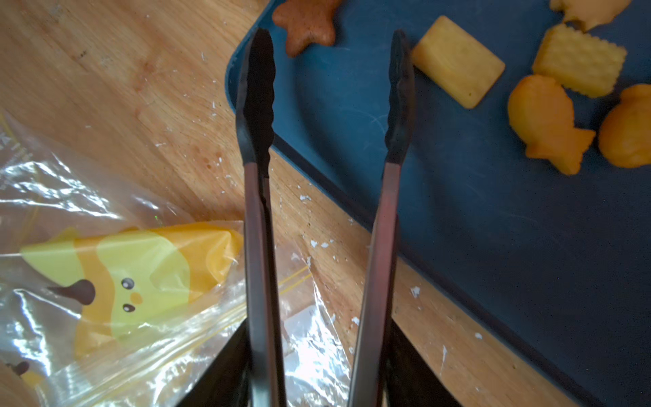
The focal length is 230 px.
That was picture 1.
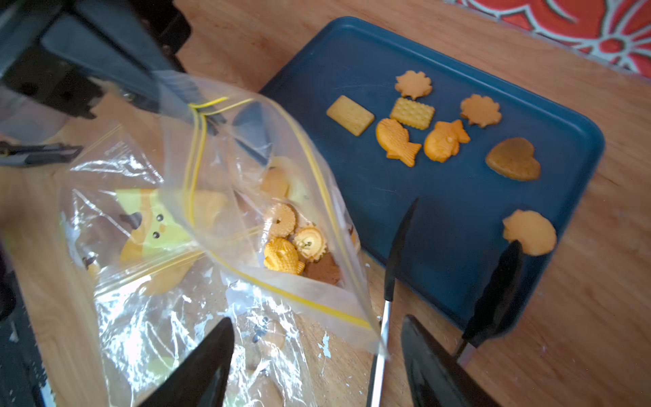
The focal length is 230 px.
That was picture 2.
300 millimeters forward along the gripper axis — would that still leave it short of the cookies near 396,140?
No
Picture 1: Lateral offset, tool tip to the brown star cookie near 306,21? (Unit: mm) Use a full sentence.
For the fingers to line up with the brown star cookie near 306,21, the hand should shift 10 millimeters to the left.
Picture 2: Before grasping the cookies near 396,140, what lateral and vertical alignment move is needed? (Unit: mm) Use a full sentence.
Pointing the fingers straight at the cookies near 396,140 calls for a shift of 89 millimeters to the right and 25 millimeters up.
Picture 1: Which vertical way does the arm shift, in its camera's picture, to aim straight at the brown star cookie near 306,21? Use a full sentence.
From the wrist cam's viewpoint, getting the tool on the brown star cookie near 306,21 means going up.
